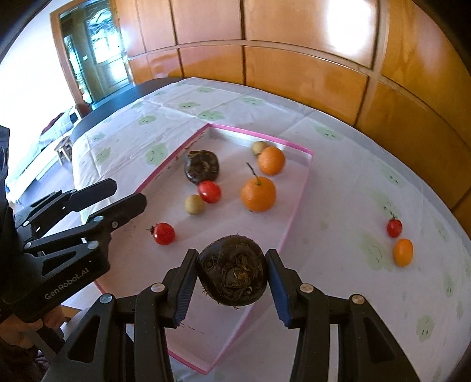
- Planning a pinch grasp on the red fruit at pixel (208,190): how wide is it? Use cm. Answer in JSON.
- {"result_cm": 2.4}
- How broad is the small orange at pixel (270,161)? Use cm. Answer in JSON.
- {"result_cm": 3.5}
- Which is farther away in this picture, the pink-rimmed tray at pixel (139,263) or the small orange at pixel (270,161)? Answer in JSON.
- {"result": "small orange"}
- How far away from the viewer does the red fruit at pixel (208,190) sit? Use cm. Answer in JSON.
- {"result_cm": 21.3}
